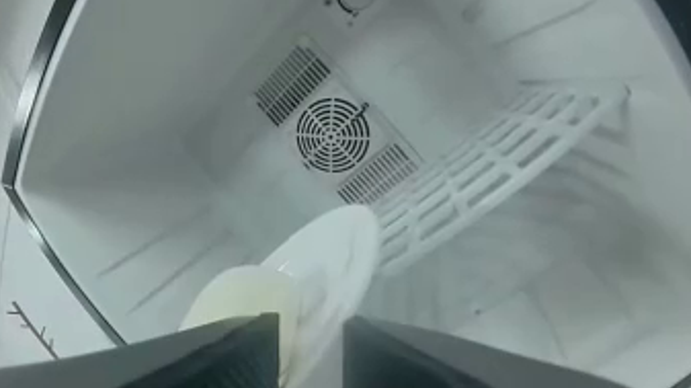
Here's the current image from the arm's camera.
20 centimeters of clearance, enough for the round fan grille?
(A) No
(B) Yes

B

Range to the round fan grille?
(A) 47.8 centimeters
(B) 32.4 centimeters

B

